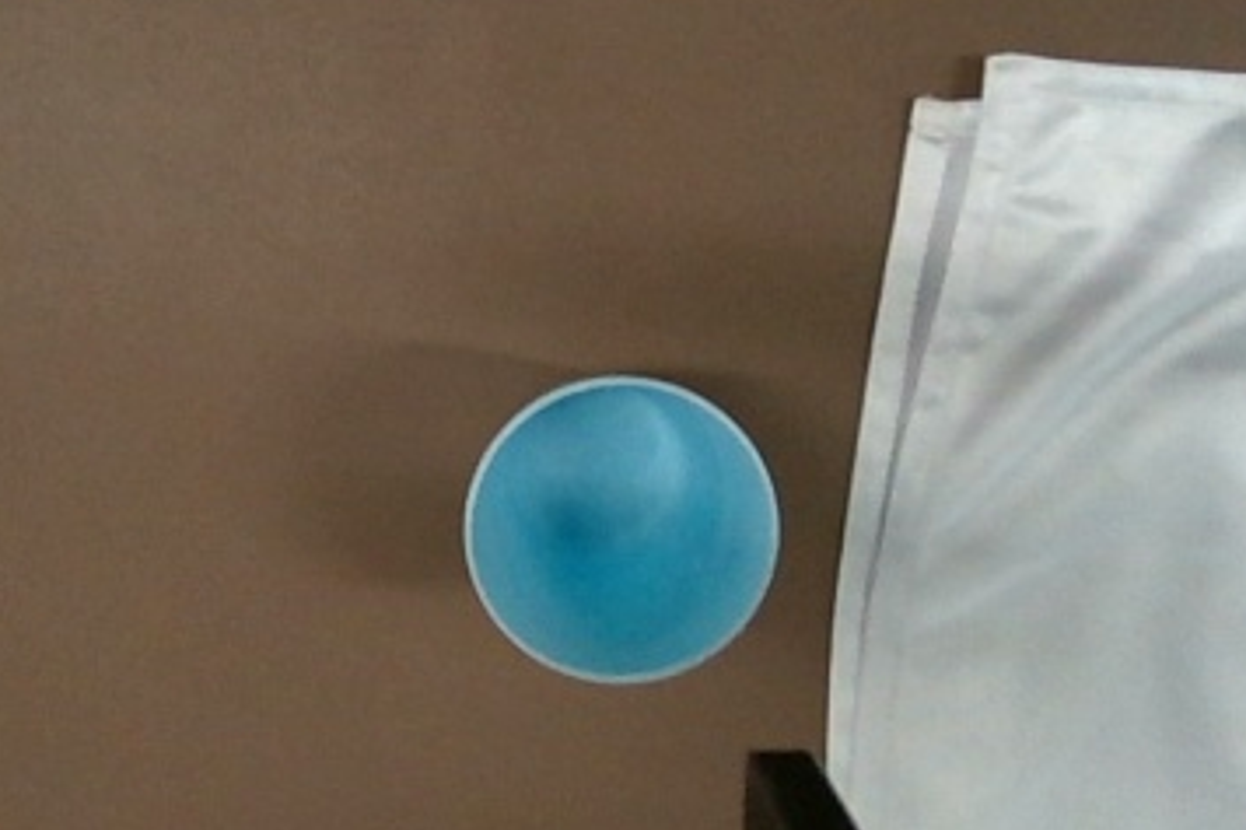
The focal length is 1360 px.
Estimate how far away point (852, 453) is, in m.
0.413
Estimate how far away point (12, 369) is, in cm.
42.4
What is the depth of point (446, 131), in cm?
41.2
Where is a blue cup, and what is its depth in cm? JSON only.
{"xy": [621, 527], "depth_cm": 41.6}
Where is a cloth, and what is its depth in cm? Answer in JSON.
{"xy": [1188, 667], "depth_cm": 41.0}
